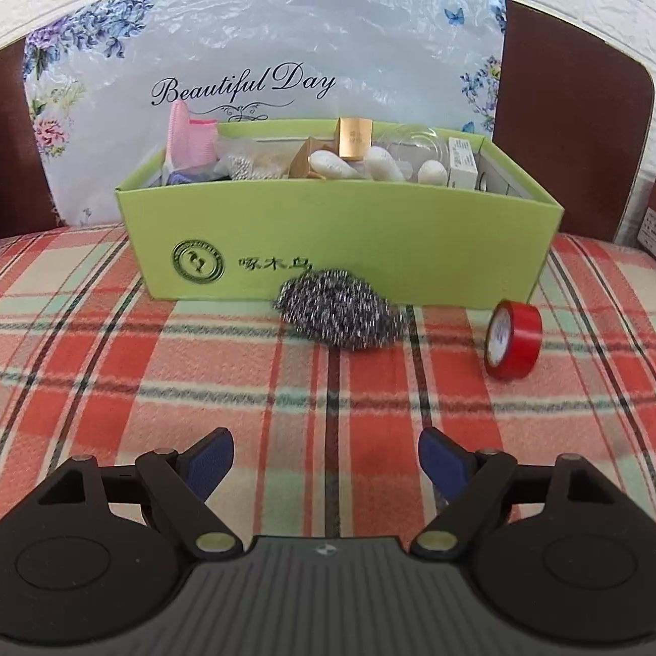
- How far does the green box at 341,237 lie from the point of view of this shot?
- 21.5 cm
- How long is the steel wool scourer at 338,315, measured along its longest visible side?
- 7.7 cm
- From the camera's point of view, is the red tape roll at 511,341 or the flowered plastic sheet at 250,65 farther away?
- The flowered plastic sheet
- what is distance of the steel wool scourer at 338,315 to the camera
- 20.3 cm
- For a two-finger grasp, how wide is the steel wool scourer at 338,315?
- 4.3 cm
